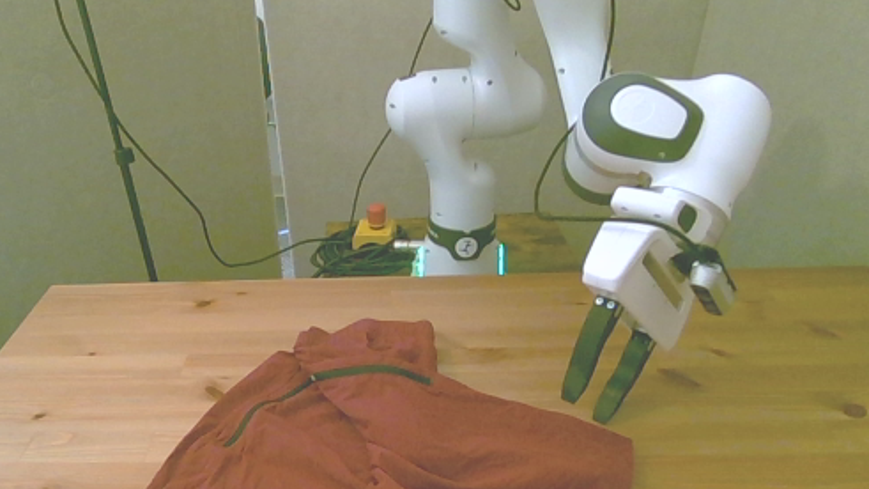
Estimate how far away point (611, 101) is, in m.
0.663
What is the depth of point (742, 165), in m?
0.650
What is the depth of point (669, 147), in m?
0.649
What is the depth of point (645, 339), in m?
0.712
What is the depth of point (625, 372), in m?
0.713
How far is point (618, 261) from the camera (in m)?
0.606
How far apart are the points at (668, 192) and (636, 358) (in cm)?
16.9
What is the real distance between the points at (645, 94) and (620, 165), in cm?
6.8
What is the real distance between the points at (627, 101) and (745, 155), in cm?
12.0
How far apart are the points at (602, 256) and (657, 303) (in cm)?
10.3
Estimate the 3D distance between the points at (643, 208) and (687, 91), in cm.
14.1
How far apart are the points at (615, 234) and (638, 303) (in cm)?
7.4
